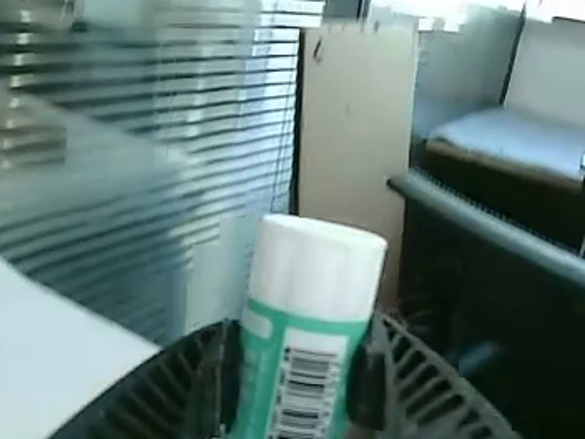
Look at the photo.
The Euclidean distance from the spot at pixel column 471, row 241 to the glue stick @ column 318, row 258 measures 43.5 centimetres.
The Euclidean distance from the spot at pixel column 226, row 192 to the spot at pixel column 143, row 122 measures 22.2 centimetres.
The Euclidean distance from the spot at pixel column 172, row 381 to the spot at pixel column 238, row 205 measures 111.8 centimetres.
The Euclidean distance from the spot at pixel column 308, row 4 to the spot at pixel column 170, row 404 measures 116.1 centimetres.
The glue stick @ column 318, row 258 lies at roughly 12.6 centimetres from the camera.
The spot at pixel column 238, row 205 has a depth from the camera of 123.1 centimetres.
